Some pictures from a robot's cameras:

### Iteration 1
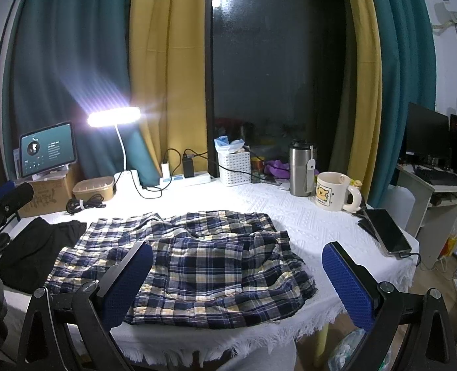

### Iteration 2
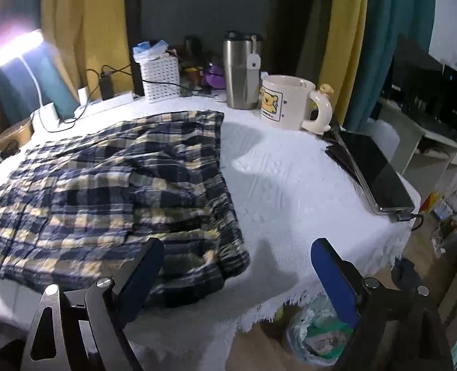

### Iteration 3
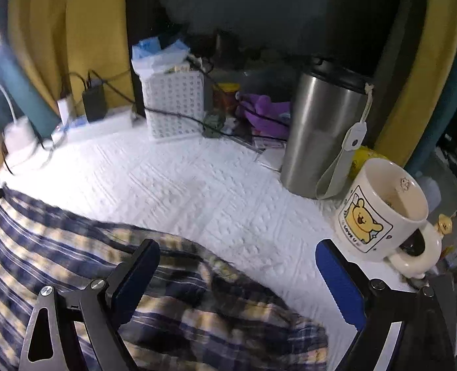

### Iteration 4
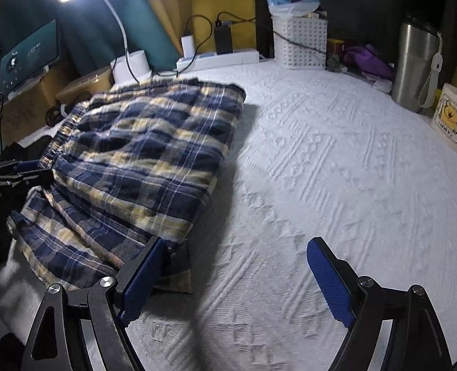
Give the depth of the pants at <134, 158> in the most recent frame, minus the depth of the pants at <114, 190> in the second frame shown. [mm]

-29

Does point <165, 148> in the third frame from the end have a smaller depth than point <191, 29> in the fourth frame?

Yes.

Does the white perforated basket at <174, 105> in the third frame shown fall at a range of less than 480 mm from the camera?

Yes.

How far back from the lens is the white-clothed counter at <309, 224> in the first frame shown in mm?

461

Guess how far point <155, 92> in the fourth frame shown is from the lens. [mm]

225

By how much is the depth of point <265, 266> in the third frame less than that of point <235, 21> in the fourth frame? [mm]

159

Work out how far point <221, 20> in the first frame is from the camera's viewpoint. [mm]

590

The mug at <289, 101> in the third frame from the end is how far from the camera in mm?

305

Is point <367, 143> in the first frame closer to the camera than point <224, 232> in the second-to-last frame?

No.

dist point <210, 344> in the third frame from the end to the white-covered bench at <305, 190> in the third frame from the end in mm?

187

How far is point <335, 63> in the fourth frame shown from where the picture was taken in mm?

316

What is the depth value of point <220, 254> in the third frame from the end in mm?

140

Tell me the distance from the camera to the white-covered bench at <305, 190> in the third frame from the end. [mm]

225

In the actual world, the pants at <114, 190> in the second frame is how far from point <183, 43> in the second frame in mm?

536

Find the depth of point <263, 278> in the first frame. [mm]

286

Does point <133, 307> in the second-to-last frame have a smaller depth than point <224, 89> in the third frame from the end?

Yes.

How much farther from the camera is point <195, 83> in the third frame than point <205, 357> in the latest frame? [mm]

185

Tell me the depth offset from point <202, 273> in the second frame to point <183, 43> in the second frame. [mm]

373

